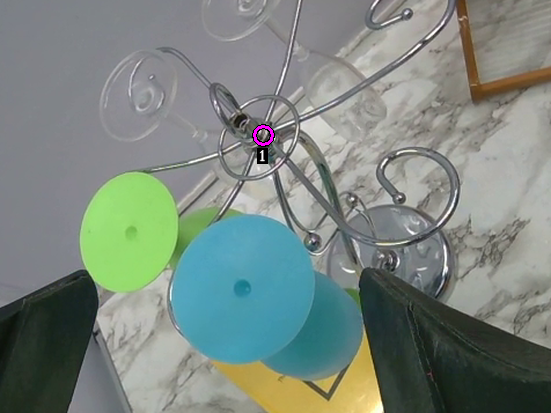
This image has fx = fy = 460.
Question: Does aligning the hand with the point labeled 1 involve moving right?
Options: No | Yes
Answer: Yes

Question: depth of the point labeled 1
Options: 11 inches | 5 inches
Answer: 11 inches

